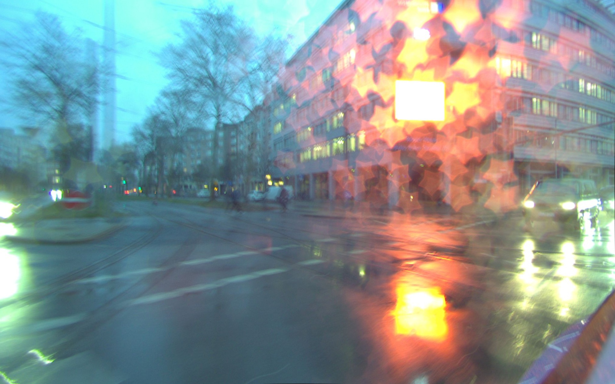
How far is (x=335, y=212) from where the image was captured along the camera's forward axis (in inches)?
722

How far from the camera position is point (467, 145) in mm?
29134

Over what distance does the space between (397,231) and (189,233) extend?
289 inches

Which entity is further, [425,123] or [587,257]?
[425,123]

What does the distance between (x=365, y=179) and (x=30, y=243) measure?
32898 mm

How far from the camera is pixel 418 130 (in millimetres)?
29786

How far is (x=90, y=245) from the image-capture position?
954 centimetres

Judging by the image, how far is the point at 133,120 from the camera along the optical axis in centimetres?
1026

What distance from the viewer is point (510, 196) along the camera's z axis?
3349 cm

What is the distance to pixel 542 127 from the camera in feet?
107

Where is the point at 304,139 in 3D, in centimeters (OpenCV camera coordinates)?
(17, -722, 4873)

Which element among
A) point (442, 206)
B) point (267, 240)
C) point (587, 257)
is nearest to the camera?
point (587, 257)

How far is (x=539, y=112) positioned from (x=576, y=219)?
26.0 meters

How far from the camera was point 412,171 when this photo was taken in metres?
40.5

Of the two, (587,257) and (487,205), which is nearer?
(587,257)

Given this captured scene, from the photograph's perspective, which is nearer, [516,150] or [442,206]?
[442,206]

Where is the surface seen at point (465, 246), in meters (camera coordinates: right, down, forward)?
(4.26, 1.48, 8.34)

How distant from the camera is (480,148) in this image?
104 ft

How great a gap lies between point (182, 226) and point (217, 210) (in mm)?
11112

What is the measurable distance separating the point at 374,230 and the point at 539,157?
3017cm

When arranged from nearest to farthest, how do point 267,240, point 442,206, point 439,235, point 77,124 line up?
point 267,240
point 439,235
point 442,206
point 77,124

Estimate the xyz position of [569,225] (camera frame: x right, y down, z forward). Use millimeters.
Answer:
(10543, 1431, 12581)

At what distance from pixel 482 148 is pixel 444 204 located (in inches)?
280
